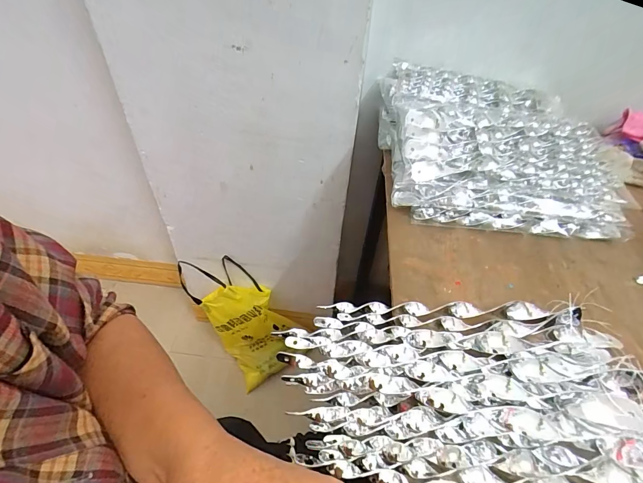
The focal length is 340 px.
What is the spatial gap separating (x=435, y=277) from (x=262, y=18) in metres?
0.49

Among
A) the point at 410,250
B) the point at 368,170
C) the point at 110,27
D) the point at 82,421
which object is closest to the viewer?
the point at 82,421

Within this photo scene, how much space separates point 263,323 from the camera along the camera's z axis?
1.00 metres

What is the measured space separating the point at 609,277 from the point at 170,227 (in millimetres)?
901

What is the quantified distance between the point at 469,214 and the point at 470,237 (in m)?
0.04

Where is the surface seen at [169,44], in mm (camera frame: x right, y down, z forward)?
(-262, -338, 592)

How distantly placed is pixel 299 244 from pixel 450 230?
0.47 metres

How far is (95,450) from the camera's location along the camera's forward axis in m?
0.21

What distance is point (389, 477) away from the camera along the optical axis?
248mm

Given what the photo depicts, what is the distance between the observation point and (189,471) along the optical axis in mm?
192

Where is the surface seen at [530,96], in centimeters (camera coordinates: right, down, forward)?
(38.6, -26.6, 61.5)

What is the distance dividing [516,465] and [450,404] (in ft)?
0.20

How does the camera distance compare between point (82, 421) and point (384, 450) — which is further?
point (384, 450)

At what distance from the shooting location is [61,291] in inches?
9.70

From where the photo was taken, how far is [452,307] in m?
0.36

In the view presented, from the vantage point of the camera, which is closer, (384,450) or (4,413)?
(4,413)

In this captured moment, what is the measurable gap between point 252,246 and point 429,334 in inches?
25.69

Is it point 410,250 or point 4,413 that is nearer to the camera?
point 4,413

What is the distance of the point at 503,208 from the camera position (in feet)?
1.52

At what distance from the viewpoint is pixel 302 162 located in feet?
2.32

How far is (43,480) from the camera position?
7.24 inches

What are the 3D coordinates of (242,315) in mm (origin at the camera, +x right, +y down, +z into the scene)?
(-224, 212, 970)

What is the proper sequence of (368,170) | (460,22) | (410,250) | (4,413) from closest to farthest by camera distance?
1. (4,413)
2. (410,250)
3. (460,22)
4. (368,170)
